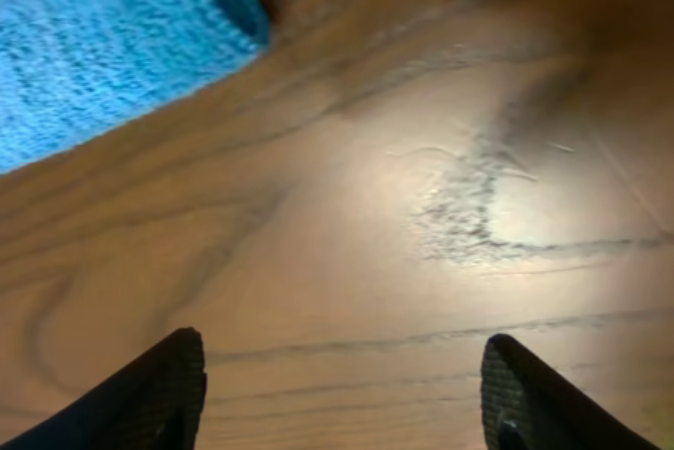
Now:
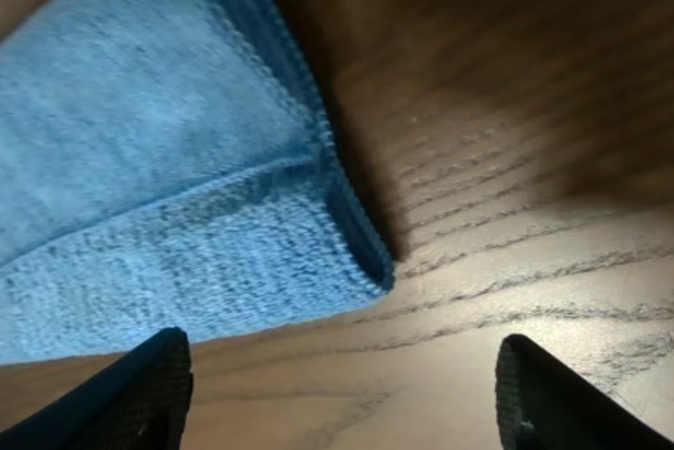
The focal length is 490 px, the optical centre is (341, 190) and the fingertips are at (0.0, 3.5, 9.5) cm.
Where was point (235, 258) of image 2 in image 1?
[76, 20]
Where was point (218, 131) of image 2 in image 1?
out of view
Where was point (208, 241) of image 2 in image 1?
[41, 3]
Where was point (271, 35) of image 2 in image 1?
out of view
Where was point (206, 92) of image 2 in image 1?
out of view
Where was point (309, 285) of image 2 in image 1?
[158, 33]
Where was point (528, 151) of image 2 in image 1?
out of view
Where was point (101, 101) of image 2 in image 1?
out of view
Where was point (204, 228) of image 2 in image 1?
out of view
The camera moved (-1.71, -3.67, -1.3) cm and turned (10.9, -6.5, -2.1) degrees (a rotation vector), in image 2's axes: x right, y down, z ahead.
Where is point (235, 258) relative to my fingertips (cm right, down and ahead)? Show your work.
Match in image 1: (76, 20)
Lens distortion: small
Without the rotation = (76, 20) rotated by (-10.9, 6.5, 2.1) degrees = (158, 117)
Shift in y = 117 − 258 = -141 px
Pixels from centre = 117 − 190 = -73 px
Depth = (focal length × move down − pixels from centre × move ahead) / shift = (490 × (-3.67) − (-73) × (-1.3)) / (-141) = (-1798.3 − 94.9) / (-141) = -1893.2 / (-141) = 13.4 cm
Right of the camera = (x − centre x) × depth / focal length = (235 − 341) × 13.4 / 490 = -2.9 cm
Down from the camera = (y − centre y) × depth / focal length = (258 − 190) × 13.4 / 490 = 1.9 cm
Offset = (right, down, depth) − fingertips = (-2.9, 1.9, 13.4) − (0.0, 3.5, 9.5) = (-2.9, -1.6, 3.9) cm
Is that point where the fingertips would close? no
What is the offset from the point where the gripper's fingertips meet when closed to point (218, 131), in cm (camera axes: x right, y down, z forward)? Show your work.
Match in image 1: out of view, so can't triangulate
Depth ≈ 12.9 cm
Right of the camera = (x − centre x) × depth / focal length = (218 − 341) × 12.9 / 490 = -3.2 cm
Down from the camera = (y − centre y) × depth / focal length = (131 − 190) × 12.9 / 490 = -1.6 cm
Offset = (right, down, depth) − fingertips = (-3.2, -1.6, 12.9) − (0.0, 3.5, 9.5) = (-3.2, -5.1, 3.4) cm
Is that point where the fingertips would close? no
